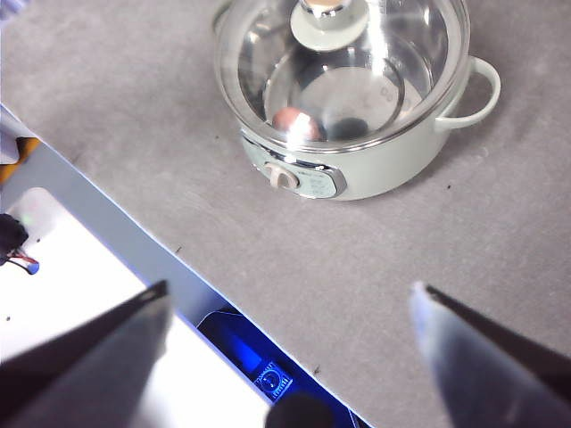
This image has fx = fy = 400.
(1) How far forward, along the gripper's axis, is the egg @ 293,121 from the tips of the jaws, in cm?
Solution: 35.1
